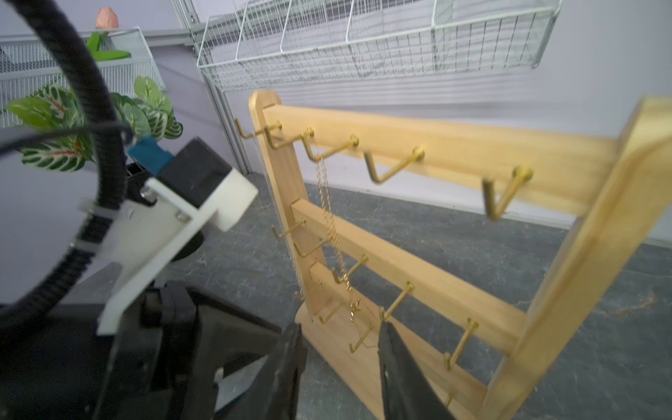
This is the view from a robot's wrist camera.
[INFO] end effector to the free gold hook seen at (521, 178) axial: 0.016 m
[INFO] wrist-cam vertical offset from the tool axis to the free gold hook seen at (521, 178): 0.058 m up
[INFO] hand lateral shift for the free gold hook seen at (521, 178): 0.064 m to the right
